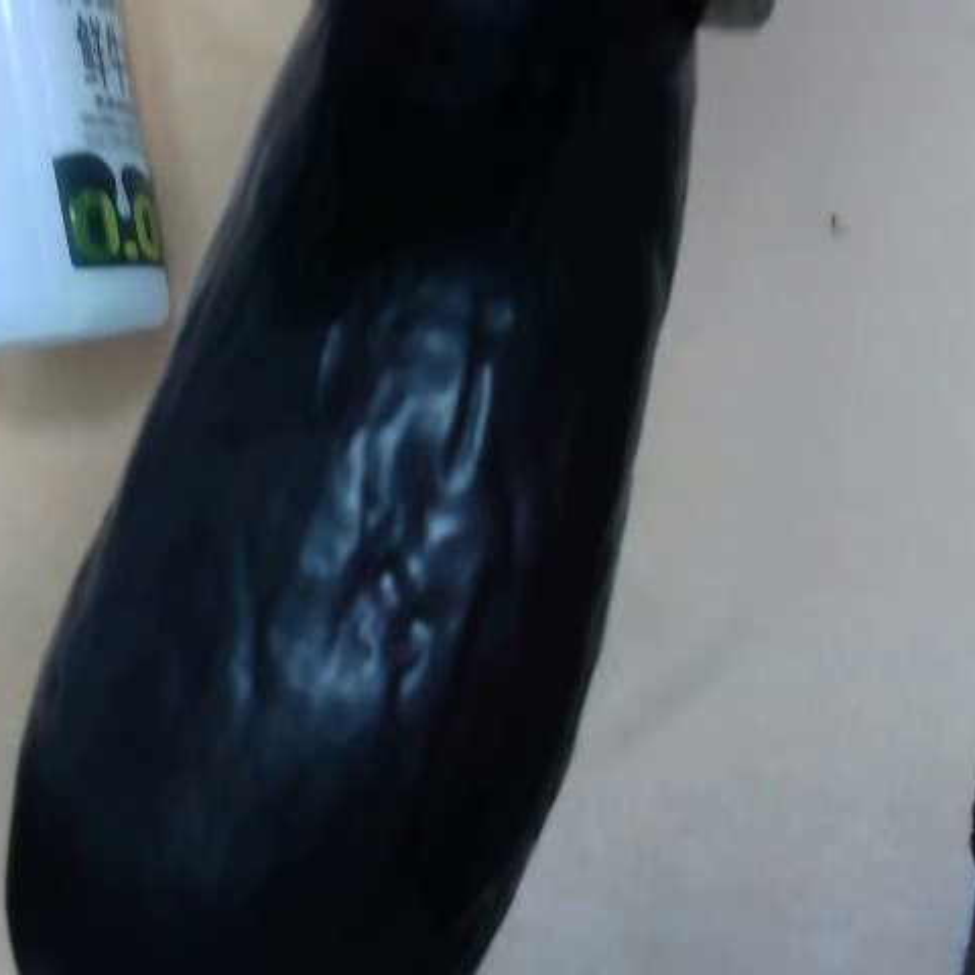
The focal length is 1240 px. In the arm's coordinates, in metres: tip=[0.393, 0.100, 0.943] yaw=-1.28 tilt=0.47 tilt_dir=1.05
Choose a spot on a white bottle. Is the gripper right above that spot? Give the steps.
White bottle: at (33, 183)
Going straight down, the gripper lands at: (716, 529)
Offset right in the image ≈ -0.144 m
Offset up in the image ≈ 0.087 m
Image right, in the arm's axes = (cos(yaw), sin(yaw)) = (cos(-1.28), sin(-1.28)) = (0.287, -0.958)
Image up, in the arm's axes = (-sin(yaw), cos(yaw)) = (0.958, 0.287)
Move = offset right × image right + offset up × image up = -0.144 × (0.287, -0.958) + 0.087 × (0.958, 0.287) = (0.042, 0.163) m
Target = tip + move = (0.393, 0.100) + (0.042, 0.163) = (0.435, 0.263) m
Length of the move = √(0.042² + 0.163²) = 0.168 m
Lined up (within 0.02 m)? 0.168 ≥ 0.02, so no
